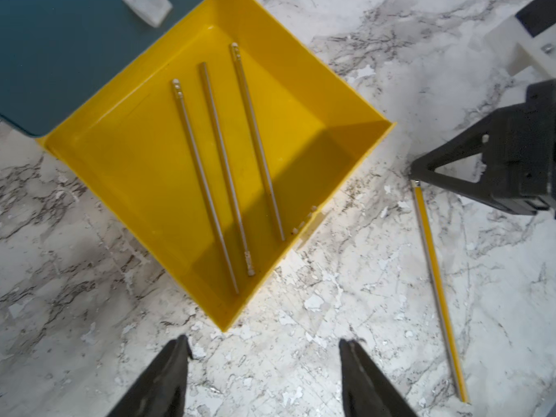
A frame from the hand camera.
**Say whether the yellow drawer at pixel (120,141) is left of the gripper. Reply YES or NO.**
YES

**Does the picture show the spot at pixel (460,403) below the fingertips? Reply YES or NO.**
YES

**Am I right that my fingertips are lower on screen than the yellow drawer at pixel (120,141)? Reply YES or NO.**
YES

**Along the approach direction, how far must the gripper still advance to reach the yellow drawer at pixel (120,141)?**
17.8 cm

